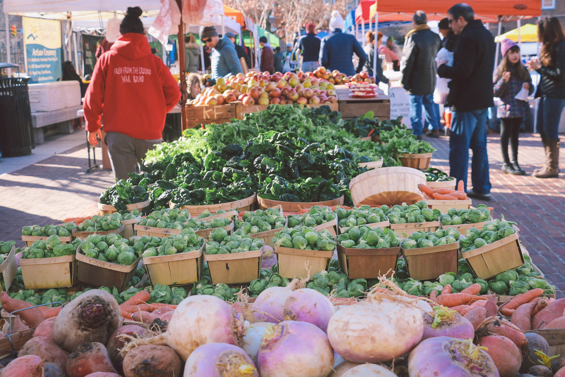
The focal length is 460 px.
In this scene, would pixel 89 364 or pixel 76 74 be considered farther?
pixel 76 74

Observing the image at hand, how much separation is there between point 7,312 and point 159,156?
115 inches

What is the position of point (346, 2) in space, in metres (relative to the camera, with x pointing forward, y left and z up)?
(39.12, -5.50, 15.89)

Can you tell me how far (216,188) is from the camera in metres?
4.20

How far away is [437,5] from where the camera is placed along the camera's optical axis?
10234 millimetres

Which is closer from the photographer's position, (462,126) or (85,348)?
(85,348)

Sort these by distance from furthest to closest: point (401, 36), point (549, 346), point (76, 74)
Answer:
point (401, 36), point (76, 74), point (549, 346)

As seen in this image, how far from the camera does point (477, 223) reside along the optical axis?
3.12 metres

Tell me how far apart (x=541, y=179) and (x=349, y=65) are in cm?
477

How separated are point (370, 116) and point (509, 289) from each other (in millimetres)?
4353

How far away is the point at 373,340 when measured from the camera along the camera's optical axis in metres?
1.32

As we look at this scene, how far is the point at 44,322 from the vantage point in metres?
1.77

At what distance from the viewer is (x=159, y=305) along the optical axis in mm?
2416

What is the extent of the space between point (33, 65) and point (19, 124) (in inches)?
152

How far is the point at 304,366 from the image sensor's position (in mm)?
1316

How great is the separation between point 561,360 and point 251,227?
6.64 feet

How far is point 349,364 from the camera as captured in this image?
54.1 inches

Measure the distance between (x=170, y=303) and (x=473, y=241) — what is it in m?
1.84

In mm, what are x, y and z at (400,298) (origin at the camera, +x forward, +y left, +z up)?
(1424, -367, -344)

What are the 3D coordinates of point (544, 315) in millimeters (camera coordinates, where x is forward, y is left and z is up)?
(2184, -1250, -604)

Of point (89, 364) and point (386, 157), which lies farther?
point (386, 157)

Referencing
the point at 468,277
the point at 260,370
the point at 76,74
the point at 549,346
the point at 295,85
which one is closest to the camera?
the point at 260,370

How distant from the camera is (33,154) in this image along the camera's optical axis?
10195mm
